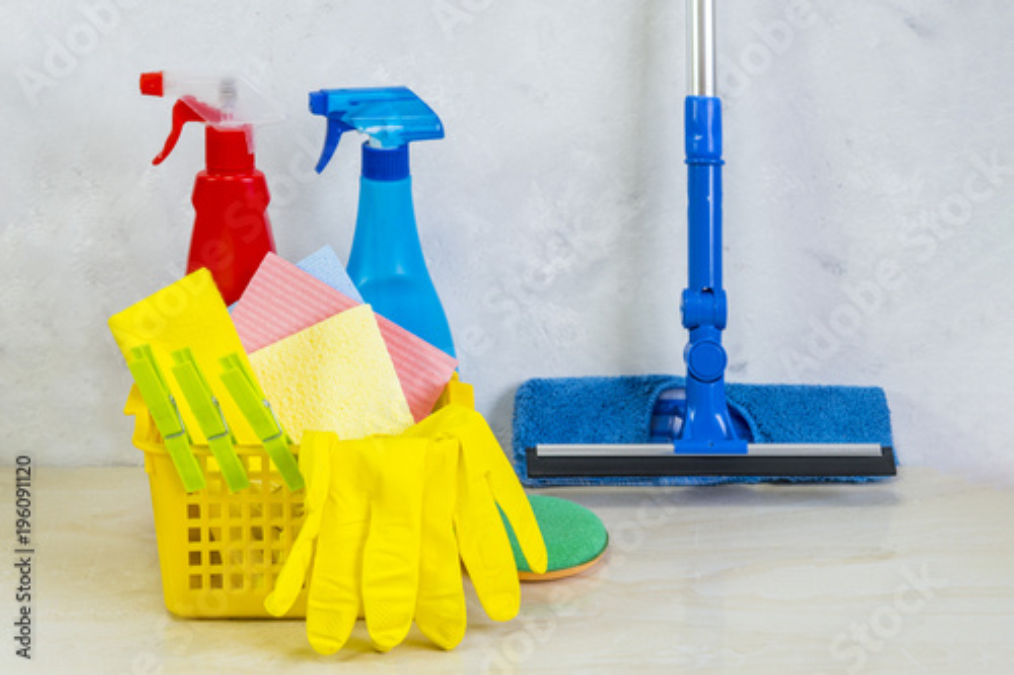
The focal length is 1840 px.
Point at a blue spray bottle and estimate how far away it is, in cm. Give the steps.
Location: (388, 203)
Endpoints: (366, 90), (414, 333)
Size in pixels = √((414 - 366)² + (333 - 90)²) = 248 px
Real size ≈ 17.5 cm
Depth = focal length × real size / size in pixels = 1840 × 17.5 / 248 = 129.8 cm
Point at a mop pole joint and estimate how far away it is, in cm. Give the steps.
Location: (706, 290)
Endpoints: (702, 96), (706, 453)
Size in pixels = √((706 - 702)² + (453 - 96)²) = 357 px
Real size ≈ 26.5 cm
Depth = focal length × real size / size in pixels = 1840 × 26.5 / 357 = 136.6 cm
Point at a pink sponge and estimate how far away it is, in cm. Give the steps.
Location: (317, 303)
Endpoints: (248, 288), (449, 380)
Size in pixels = √((449 - 248)² + (380 - 288)²) = 221 px
Real size ≈ 15.0 cm
Depth = focal length × real size / size in pixels = 1840 × 15.0 / 221 = 124.9 cm
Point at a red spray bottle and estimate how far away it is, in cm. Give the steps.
Location: (222, 175)
Endpoints: (205, 78), (238, 298)
Size in pixels = √((238 - 205)² + (298 - 78)²) = 222 px
Real size ≈ 15.6 cm
Depth = focal length × real size / size in pixels = 1840 × 15.6 / 222 = 129.3 cm
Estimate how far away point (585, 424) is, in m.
1.409
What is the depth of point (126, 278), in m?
1.416
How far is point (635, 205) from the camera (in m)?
1.418
